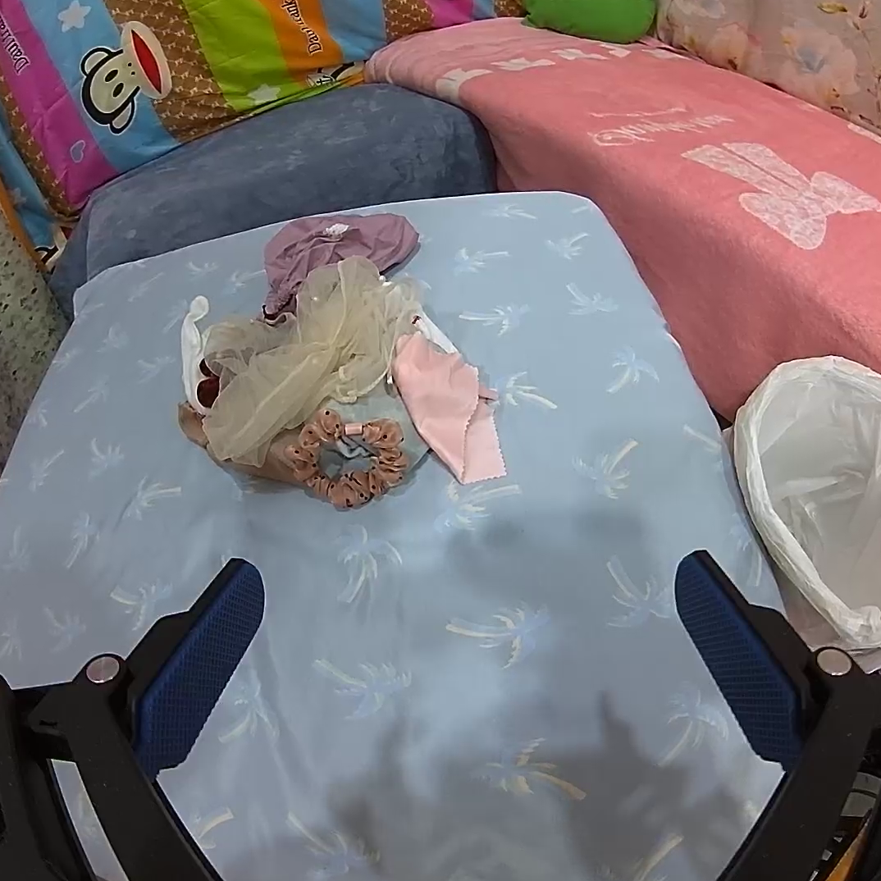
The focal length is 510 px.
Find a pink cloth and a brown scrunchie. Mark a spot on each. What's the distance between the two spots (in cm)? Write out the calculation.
Pink cloth: pixel (455, 403), depth ≈ 33.7 cm
Brown scrunchie: pixel (349, 460), depth ≈ 31.4 cm
Gap across the image ≈ 7.7 cm
Depth gap = 33.7 − 31.4 = 2.3 cm
Total distance = √(gap across the image² + depth gap²) = √(7.7² + 2.3²) = 8.0 cm
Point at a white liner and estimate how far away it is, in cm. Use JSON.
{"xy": [856, 501], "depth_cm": 40.5}
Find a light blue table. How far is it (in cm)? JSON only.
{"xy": [377, 657], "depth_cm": 26.1}
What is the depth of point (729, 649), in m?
0.083
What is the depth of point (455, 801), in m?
0.208
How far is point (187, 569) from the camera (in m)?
0.296
